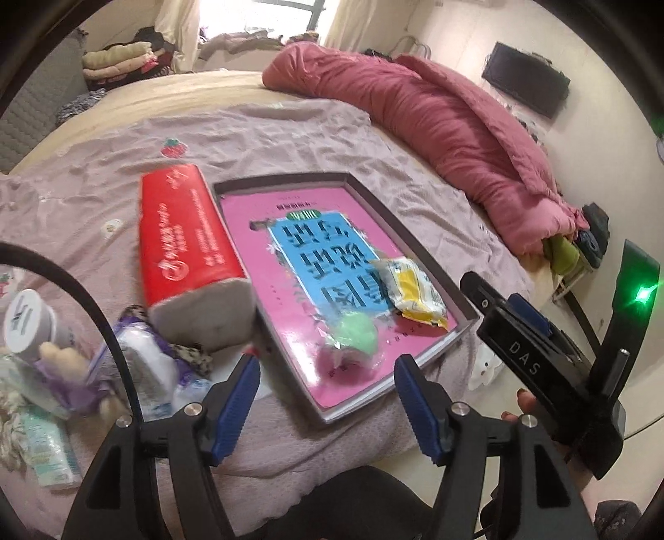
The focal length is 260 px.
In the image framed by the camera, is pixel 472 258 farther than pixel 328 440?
Yes

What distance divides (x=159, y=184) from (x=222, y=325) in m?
0.152

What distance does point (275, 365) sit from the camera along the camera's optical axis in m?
0.207

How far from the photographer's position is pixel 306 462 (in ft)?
0.564

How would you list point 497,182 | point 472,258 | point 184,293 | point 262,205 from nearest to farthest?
1. point 184,293
2. point 262,205
3. point 472,258
4. point 497,182

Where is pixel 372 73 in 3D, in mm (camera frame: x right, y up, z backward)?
(163, 817, -694)

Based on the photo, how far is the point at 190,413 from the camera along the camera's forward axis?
0.069 m

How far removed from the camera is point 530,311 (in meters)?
0.179

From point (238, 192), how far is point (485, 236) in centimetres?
46.0

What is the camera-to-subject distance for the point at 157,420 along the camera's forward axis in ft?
0.213

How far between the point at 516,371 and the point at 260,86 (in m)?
1.285

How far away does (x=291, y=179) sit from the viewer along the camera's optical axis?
34.8 centimetres

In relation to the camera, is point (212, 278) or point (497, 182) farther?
point (497, 182)

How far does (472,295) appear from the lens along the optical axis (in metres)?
0.162

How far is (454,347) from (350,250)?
0.571ft

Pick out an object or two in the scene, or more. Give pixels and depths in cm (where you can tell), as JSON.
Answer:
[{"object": "red tissue pack", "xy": [187, 245], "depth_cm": 15.5}, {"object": "shallow box", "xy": [432, 266], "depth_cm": 31.0}, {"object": "white jar", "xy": [27, 322]}]

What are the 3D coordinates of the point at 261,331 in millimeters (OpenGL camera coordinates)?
(-58, -36, -212)

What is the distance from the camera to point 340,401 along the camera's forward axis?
197 millimetres
